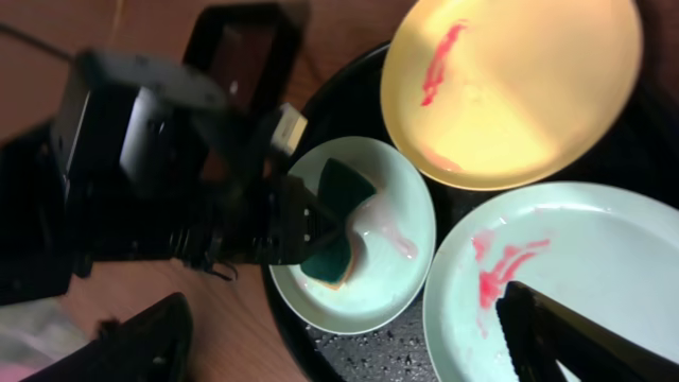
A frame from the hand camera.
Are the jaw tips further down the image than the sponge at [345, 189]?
yes
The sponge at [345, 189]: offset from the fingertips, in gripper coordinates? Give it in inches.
right 0.3 in, then down 2.7 in, then forward 9.4 in
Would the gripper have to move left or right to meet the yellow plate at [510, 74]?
right
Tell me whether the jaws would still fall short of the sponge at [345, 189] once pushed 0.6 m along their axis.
no
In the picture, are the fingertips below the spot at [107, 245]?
yes
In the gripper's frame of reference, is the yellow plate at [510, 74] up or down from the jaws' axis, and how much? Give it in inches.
up 1.7 in
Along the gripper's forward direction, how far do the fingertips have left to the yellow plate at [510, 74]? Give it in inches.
8.0 in
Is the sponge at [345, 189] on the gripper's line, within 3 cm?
no
